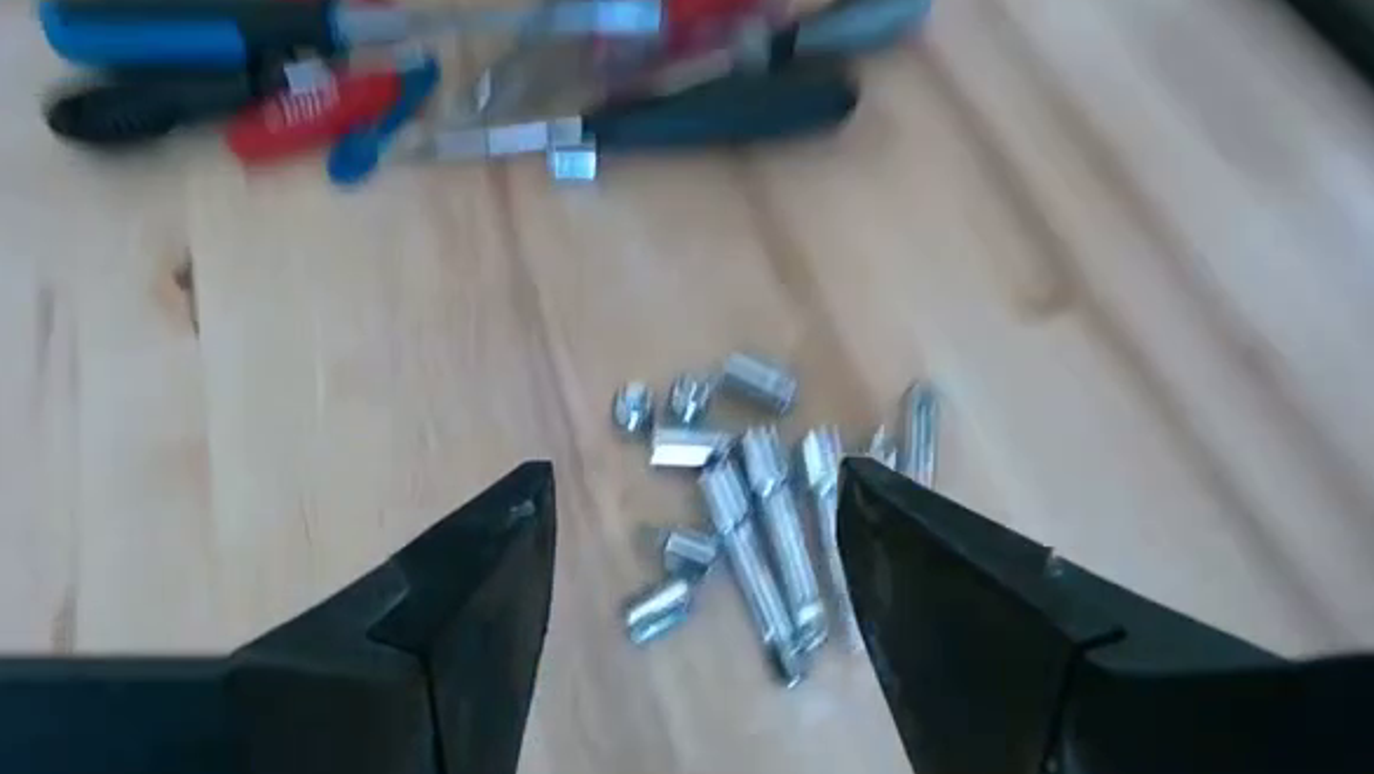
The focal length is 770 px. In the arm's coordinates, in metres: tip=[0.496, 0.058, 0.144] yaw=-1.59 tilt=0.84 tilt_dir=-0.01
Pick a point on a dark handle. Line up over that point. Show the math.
Dark handle: at (742, 109)
Spot straight below the gripper: (664, 642)
Error right in the image ≈ 0.034 m
Error up in the image ≈ 0.205 m
Image right, in the arm's axes = (cos(yaw), sin(yaw)) = (cos(-1.59), sin(-1.59)) = (-0.019, -1.000)
Image up, in the arm's axes = (-sin(yaw), cos(yaw)) = (1.000, -0.019)
Move = error right × image right + error up × image up = 0.034 × (-0.019, -1.000) + 0.205 × (1.000, -0.019) = (0.204, -0.038) m
New position = tip + move = (0.496, 0.058) + (0.204, -0.038) = (0.700, 0.020) m
Distance to move = √(0.204² + (-0.038)²) = 0.208 m
Lined up to begin with (within 0.02 m)? 0.208 ≥ 0.02, so no
